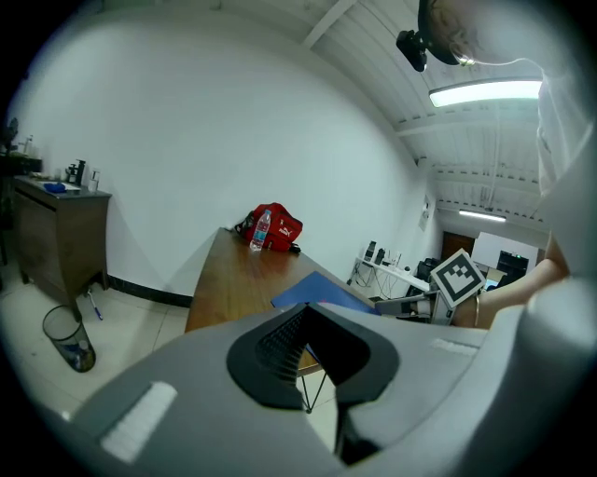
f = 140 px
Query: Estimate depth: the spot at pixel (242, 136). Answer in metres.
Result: It's roughly 0.833 metres from the lens.
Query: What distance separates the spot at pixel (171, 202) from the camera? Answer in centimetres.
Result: I'd estimate 73.1 centimetres.
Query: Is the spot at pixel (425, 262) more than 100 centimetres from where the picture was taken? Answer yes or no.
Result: Yes
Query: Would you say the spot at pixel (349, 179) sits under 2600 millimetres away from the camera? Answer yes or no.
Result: Yes
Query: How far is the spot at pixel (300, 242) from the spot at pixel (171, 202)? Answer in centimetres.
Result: Estimated: 105.6 centimetres.
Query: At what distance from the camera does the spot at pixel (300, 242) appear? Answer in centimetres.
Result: About 126.4 centimetres from the camera.
